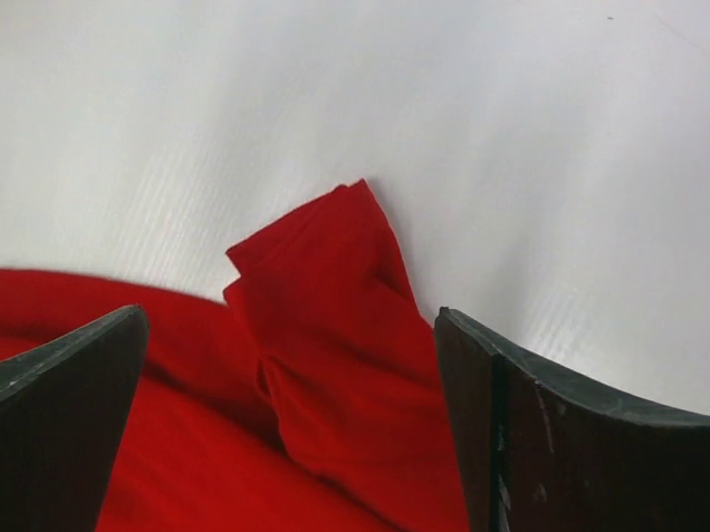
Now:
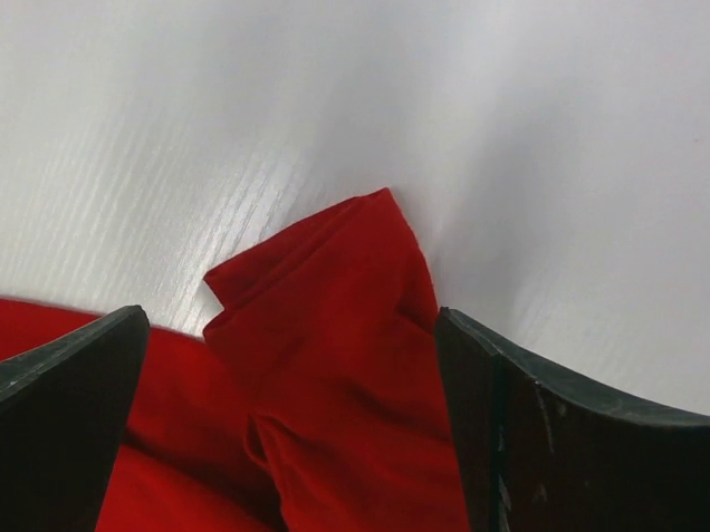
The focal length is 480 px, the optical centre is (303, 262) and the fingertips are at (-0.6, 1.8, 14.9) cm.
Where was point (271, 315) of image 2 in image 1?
[276, 279]
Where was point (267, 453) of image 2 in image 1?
[270, 389]
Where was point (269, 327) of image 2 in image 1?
[274, 289]
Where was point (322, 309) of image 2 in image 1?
[314, 274]
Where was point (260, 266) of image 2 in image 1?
[269, 242]
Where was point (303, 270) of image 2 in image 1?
[300, 244]
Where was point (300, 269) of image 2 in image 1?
[299, 243]
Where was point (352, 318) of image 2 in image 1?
[336, 281]
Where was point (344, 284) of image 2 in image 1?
[330, 254]
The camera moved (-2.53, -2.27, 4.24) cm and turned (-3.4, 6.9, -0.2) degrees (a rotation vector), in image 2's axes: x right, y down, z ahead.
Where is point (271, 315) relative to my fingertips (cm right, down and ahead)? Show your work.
In image 1: (276, 279)
Lens distortion: small
Corrected for the turn = (276, 279) rotated by (3.4, -6.9, 0.2) degrees = (217, 250)
Parallax in y = 250 − 315 = -65 px
Pixels from centre = 250 − 262 = -12 px
Depth = (focal length × move down − pixels from centre × move ahead) ÷ parallax = (480 × (-2.27) − (-12) × 4.24) ÷ (-65) = (-1089.6 − (-50.88)) ÷ (-65) = -1038.72 ÷ (-65) = 16.0 cm
Right of the camera = (x − centre x) × depth ÷ focal length = (271 − 303) × 16.0 ÷ 480 = -1.1 cm
Down from the camera = (y − centre y) × depth ÷ focal length = (315 − 262) × 16.0 ÷ 480 = 1.8 cm
From the fingertips = (right, down, depth) − fingertips = (-1.1, 1.8, 16.0) − (-0.6, 1.8, 14.9) = (-0.5, 0.0, 1.1) cm
Between the fingers? maybe
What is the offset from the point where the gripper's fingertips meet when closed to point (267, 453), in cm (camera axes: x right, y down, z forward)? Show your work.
In image 1: (270, 389)
Lens distortion: small
Corrected for the turn = (270, 389) rotated by (3.4, -6.9, 0.2) degrees = (212, 360)
Parallax in y = 360 − 453 = -93 px
Pixels from centre = 360 − 262 = 98 px
Depth = (focal length × move down − pixels from centre × move ahead) ÷ parallax = (480 × (-2.27) − 98 × 4.24) ÷ (-93) = (-1089.6 − 415.52) ÷ (-93) = -1505.12 ÷ (-93) = 16.2 cm
Right of the camera = (x − centre x) × depth ÷ focal length = (267 − 303) × 16.2 ÷ 480 = -1.2 cm
Down from the camera = (y − centre y) × depth ÷ focal length = (453 − 262) × 16.2 ÷ 480 = 6.4 cm
From the fingertips = (right, down, depth) − fingertips = (-1.2, 6.4, 16.2) − (-0.6, 1.8, 14.9) = (-0.6, 4.6, 1.3) cm
Between the fingers? no
